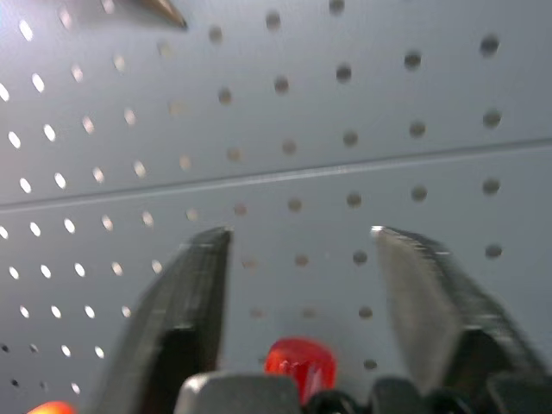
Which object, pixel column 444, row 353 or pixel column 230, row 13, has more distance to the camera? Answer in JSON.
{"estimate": "pixel column 230, row 13"}
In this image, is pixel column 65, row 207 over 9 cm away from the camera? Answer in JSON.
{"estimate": true}
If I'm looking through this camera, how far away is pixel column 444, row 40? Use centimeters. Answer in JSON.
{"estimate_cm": 11.5}
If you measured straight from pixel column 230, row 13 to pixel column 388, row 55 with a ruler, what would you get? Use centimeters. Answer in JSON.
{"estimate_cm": 6.3}
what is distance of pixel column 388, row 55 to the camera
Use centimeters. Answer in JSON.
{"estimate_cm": 12.0}
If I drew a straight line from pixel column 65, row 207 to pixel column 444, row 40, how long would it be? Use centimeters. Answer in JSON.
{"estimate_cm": 18.1}
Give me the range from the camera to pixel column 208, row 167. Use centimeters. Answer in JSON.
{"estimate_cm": 14.5}
